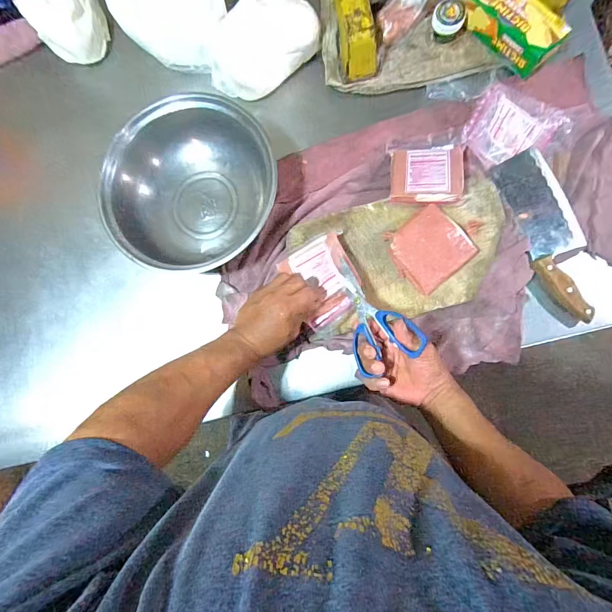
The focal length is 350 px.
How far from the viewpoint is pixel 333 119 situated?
63.3 cm

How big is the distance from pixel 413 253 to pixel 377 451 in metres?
0.319

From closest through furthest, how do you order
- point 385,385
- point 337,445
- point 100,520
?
1. point 100,520
2. point 337,445
3. point 385,385

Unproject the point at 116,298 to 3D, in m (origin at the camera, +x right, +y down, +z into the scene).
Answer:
(-0.357, -0.013, 0.654)

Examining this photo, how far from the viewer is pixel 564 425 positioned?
4.270 ft

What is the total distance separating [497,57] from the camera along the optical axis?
60.3cm

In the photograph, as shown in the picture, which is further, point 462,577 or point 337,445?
point 337,445

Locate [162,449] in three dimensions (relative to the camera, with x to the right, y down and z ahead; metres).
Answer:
(-0.138, 0.138, 0.325)

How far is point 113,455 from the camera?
11.04 inches

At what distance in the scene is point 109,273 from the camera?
0.635m

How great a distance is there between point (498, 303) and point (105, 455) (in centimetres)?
54.4

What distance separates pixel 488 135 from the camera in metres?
0.571

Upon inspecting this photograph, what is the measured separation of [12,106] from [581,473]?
6.357ft

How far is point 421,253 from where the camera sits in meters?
0.531

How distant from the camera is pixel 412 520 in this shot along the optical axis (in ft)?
0.816

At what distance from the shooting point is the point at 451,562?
0.672 feet

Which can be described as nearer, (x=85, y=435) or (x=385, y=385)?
(x=85, y=435)

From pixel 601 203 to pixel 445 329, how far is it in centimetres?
30.5

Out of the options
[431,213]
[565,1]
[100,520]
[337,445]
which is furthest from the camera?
[565,1]

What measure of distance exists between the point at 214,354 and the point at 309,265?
0.205 meters

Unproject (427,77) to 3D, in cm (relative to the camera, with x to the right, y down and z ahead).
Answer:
(20.0, -37.5, 61.4)

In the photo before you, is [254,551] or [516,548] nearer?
[254,551]

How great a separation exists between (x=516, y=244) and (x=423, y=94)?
0.956 ft
